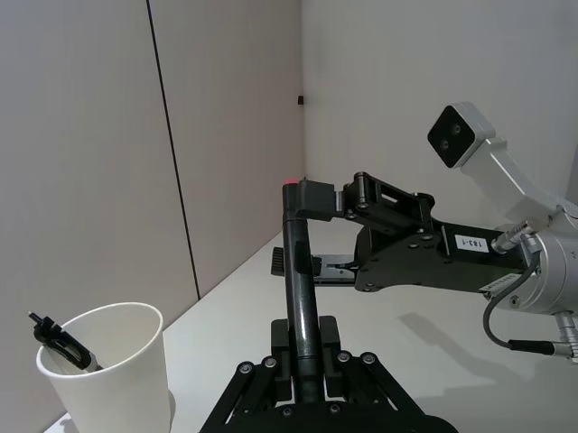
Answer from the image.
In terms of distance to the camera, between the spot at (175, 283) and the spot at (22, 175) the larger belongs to the spot at (175, 283).
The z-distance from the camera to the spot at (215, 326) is 45 cm.
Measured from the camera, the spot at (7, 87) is 27 cm away.
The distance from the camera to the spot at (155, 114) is 41 cm.
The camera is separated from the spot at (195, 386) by 36 cm.
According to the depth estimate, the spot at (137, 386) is 26 cm from the camera.
